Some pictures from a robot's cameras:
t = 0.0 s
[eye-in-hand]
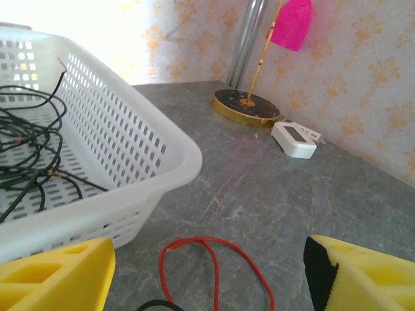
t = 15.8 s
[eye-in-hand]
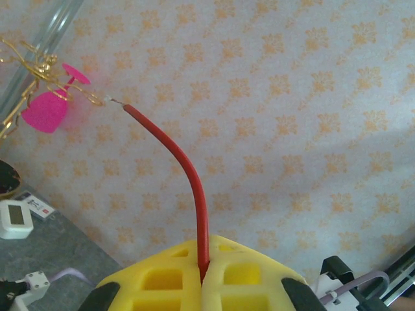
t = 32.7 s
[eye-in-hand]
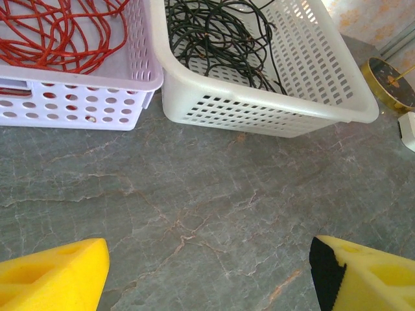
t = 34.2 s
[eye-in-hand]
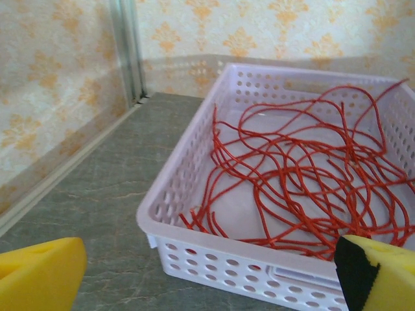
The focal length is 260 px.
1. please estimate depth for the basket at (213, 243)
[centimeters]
About 15.3 cm.
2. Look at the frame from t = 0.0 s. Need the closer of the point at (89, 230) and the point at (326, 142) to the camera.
The point at (89, 230).
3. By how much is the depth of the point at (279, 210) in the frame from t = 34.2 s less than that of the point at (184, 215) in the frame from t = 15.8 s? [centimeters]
38.7 cm.
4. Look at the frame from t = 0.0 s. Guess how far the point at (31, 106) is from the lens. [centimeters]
About 35.9 cm.
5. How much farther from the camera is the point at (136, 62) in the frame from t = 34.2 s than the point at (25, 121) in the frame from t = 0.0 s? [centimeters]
19.7 cm.
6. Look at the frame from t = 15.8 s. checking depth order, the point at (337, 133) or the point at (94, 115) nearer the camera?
The point at (337, 133).
